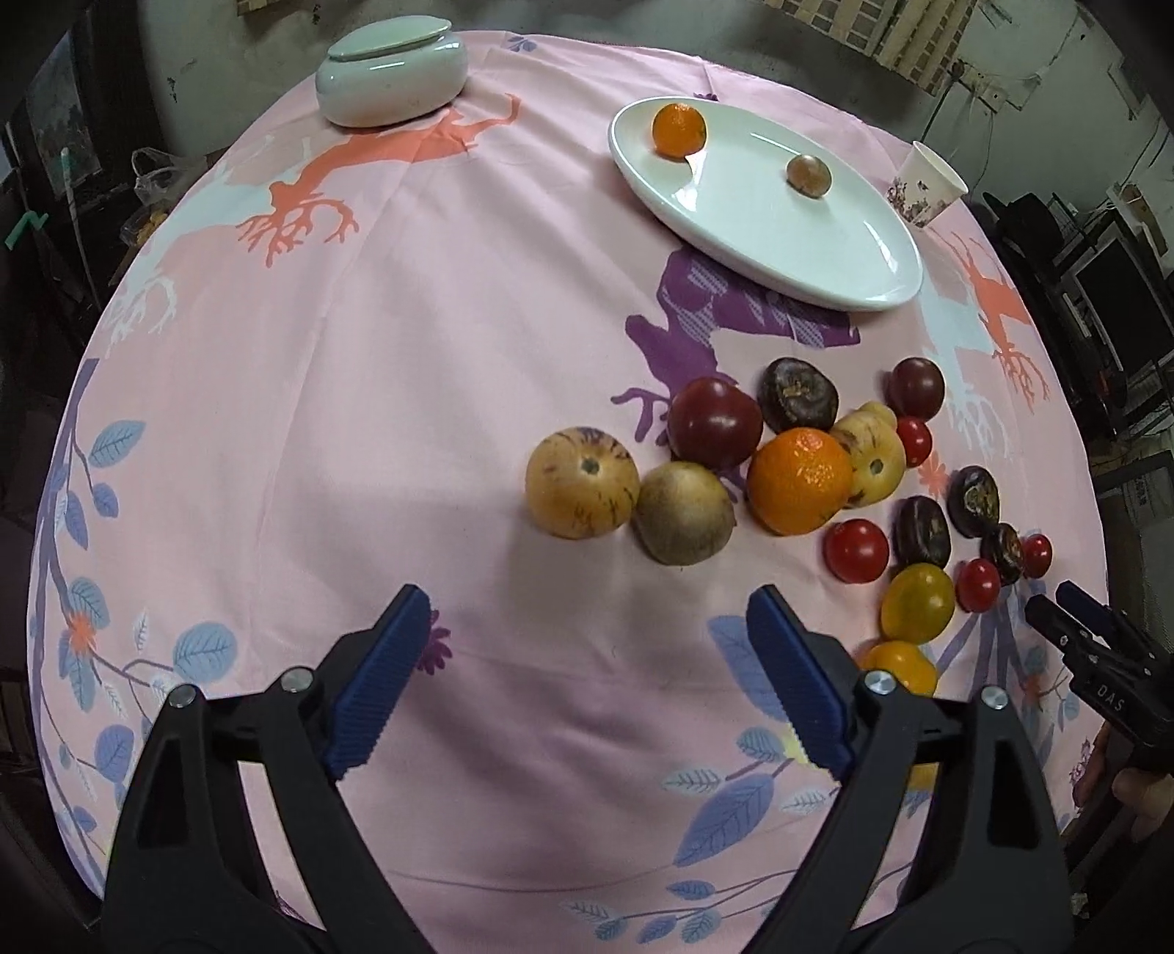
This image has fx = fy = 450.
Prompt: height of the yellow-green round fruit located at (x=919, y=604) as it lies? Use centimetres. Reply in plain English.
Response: It stands 3.5 cm high.

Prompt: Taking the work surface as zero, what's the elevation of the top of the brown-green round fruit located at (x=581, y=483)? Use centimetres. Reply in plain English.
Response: Its top is 3.0 cm up.

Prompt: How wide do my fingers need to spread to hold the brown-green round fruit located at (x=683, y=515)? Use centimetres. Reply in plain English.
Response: It's about 3.7 cm across.

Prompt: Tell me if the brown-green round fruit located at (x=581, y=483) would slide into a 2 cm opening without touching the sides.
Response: no

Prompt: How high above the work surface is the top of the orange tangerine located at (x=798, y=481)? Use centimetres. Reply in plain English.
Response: Its top is 3.8 cm up.

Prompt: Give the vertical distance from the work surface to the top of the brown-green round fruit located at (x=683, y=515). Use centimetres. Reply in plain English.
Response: It reaches 2.6 cm.

